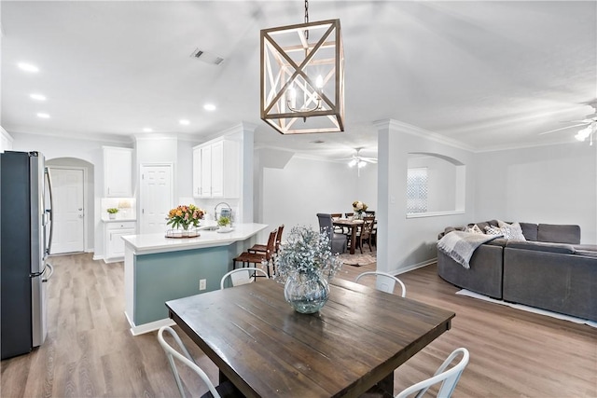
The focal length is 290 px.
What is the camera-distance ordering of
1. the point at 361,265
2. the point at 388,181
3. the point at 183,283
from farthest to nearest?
the point at 361,265 → the point at 388,181 → the point at 183,283

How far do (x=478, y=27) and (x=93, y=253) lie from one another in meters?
7.78

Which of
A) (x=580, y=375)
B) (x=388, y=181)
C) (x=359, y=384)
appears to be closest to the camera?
(x=359, y=384)

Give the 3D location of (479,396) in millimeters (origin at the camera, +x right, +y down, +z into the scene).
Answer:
(1244, 1355, 1974)

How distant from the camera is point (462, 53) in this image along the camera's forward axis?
2438 mm

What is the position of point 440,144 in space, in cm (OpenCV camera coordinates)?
(281, -109, 570)

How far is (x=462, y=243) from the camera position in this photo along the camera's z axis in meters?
4.18

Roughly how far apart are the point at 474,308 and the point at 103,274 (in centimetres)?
565

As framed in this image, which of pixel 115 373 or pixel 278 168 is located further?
pixel 278 168

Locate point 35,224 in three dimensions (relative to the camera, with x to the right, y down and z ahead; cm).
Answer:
(-229, 22, 251)

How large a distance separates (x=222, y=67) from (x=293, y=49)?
4.90 ft

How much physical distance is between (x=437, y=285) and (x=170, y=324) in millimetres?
3719

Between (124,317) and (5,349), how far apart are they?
96 cm

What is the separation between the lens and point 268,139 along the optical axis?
6.18m

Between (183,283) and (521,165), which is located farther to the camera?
(521,165)

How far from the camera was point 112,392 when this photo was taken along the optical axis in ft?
6.57

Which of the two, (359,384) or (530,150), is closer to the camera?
(359,384)

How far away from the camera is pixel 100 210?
6062 mm

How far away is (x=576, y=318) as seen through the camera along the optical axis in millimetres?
3219

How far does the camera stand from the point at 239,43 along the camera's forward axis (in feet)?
7.43

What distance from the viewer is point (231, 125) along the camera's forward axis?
4918 millimetres

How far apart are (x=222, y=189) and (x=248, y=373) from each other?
156 inches

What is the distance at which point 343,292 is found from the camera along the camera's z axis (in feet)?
6.16
